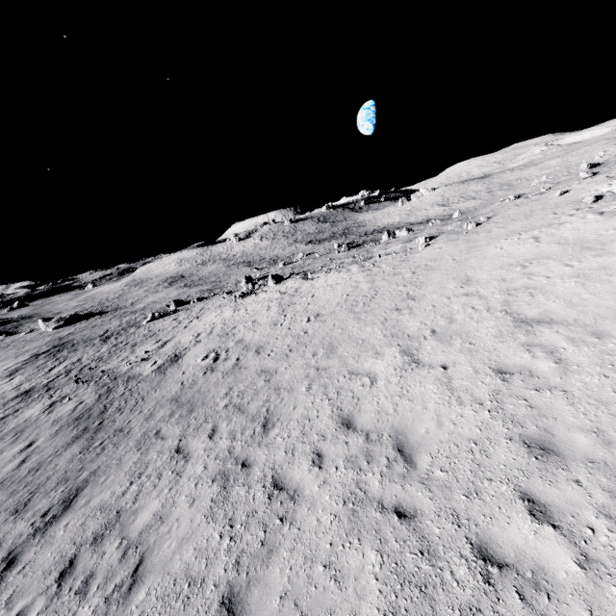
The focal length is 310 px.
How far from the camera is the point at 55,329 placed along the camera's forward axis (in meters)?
58.3

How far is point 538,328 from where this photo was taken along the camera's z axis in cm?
809

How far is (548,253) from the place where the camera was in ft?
36.5

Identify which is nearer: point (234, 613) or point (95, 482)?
point (234, 613)

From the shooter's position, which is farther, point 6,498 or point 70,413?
point 70,413

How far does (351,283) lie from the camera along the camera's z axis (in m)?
18.9

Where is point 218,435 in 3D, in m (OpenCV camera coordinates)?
(-2.73, 3.91, 9.44)

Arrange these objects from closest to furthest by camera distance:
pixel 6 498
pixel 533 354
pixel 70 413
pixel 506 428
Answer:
pixel 506 428 < pixel 533 354 < pixel 6 498 < pixel 70 413

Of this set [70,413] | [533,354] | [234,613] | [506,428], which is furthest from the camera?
[70,413]

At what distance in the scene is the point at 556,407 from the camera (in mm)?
5973

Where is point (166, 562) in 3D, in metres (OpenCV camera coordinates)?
(-2.77, 5.00, 6.05)

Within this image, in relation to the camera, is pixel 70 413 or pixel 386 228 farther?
pixel 386 228

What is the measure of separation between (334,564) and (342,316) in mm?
10449

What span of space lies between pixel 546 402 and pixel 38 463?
16.2 m

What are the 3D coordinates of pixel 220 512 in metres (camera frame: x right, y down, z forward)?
(-1.90, 4.47, 6.73)

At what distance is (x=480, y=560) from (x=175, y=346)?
20.2m

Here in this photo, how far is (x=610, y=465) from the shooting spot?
4.76 metres

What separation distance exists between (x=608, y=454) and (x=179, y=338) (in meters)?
23.4

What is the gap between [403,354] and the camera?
31.7 ft

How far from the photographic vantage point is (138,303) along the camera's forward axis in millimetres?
62344

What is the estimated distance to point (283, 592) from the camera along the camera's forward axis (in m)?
4.88

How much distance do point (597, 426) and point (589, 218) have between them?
10.1m

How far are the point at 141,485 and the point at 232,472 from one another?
290 cm
